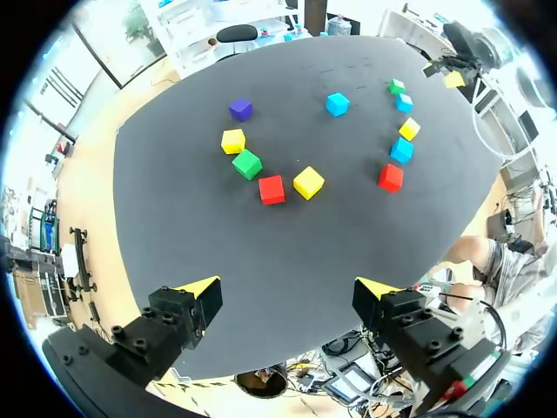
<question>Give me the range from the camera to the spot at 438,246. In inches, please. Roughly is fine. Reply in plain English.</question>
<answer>It's about 10 inches away.</answer>
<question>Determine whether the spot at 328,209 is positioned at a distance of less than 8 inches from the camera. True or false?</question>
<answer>False.</answer>
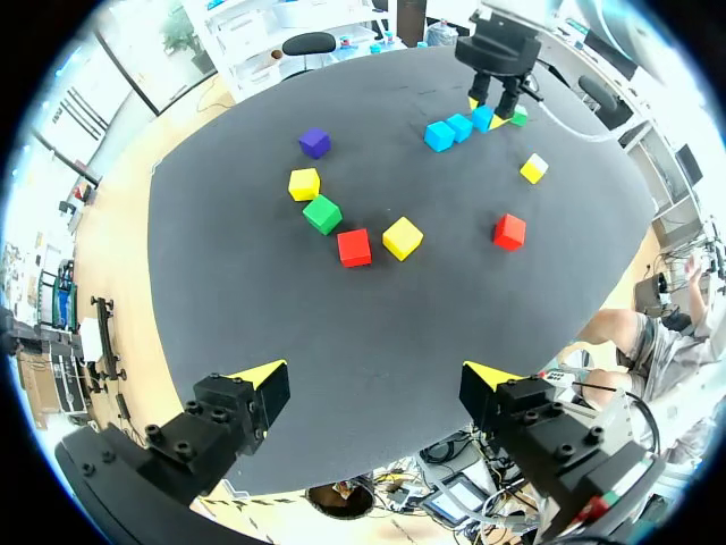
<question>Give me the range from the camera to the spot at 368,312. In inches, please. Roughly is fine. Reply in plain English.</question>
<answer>It's about 10 inches away.</answer>
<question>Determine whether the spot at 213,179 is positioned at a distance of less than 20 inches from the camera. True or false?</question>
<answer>True.</answer>
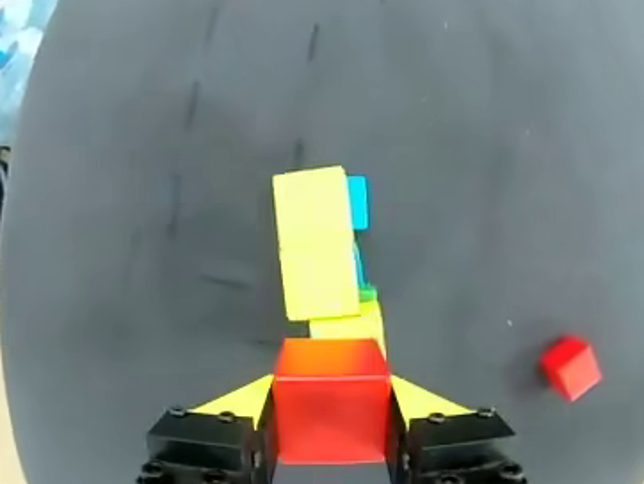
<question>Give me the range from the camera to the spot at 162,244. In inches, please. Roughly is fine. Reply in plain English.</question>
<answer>It's about 10 inches away.</answer>
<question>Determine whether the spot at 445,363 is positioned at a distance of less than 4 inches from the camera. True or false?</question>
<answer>False.</answer>
